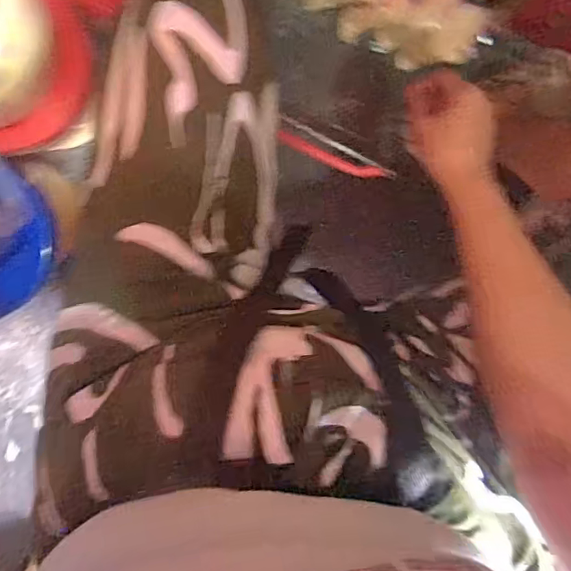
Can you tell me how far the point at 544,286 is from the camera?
0.386 meters

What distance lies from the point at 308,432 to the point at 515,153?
63.0cm

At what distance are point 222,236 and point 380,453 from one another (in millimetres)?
169

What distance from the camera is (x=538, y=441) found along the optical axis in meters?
0.338

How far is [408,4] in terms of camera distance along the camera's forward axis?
612mm

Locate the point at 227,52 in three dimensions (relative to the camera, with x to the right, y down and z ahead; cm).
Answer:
(-4.4, -17.3, 35.8)

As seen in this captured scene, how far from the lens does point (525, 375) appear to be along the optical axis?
356mm

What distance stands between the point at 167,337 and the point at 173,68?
7.40 inches

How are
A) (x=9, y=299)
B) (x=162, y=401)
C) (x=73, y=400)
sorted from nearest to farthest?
1. (x=162, y=401)
2. (x=73, y=400)
3. (x=9, y=299)

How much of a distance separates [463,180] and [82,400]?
1.061ft

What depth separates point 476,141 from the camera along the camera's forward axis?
432 millimetres

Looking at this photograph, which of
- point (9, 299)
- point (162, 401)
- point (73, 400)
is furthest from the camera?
point (9, 299)

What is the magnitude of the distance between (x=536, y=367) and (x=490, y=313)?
4.1 cm

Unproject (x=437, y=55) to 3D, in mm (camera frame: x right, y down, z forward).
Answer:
(177, -284, 631)

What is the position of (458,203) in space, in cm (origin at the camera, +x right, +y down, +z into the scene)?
(12.6, -6.8, 42.1)

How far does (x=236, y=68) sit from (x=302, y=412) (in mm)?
238

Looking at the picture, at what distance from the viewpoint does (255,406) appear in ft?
1.014

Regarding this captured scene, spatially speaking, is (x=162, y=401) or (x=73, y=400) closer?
(x=162, y=401)

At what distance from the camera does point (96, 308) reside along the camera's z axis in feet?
1.228

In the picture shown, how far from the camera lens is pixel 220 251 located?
0.378 meters

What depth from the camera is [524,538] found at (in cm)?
38.3

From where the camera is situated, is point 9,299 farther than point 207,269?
Yes

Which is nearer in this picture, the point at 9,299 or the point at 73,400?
the point at 73,400
